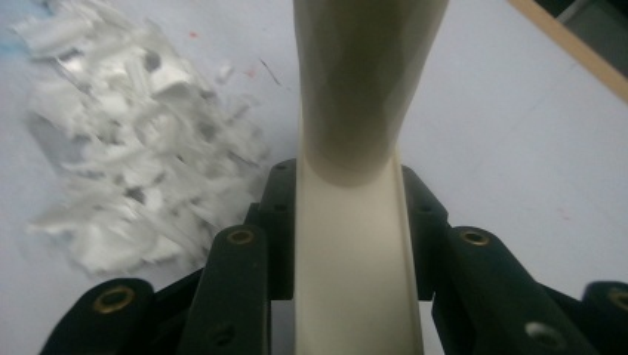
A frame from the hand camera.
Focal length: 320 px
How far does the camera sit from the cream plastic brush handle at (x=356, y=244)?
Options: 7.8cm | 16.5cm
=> 7.8cm
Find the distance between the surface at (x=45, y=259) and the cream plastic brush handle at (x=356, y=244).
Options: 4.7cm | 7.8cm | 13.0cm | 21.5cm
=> 13.0cm
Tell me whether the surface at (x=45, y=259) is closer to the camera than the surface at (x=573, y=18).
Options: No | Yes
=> Yes
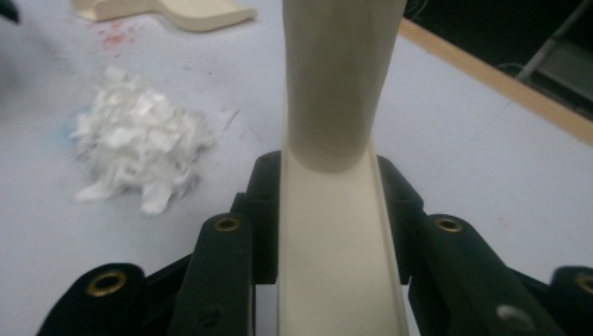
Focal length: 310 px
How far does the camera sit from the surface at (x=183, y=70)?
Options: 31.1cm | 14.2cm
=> 31.1cm
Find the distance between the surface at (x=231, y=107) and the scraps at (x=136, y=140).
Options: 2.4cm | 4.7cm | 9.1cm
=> 9.1cm
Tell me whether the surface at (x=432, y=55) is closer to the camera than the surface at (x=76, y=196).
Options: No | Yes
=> No
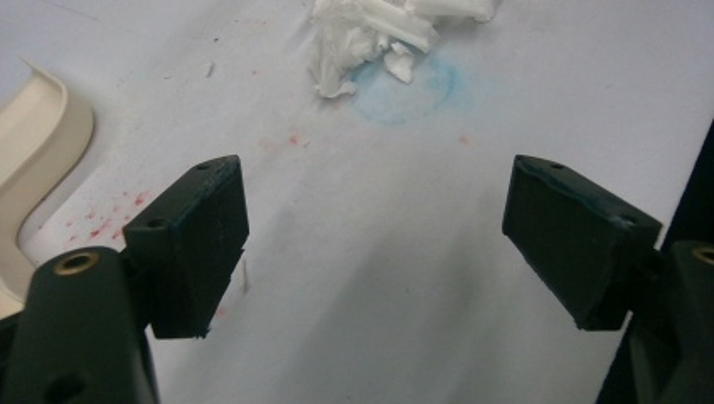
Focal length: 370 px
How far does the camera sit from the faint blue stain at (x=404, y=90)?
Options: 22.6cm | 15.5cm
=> 15.5cm
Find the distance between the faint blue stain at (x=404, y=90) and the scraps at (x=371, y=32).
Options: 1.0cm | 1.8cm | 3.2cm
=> 3.2cm
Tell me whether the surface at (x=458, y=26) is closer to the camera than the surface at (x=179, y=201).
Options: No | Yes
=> No
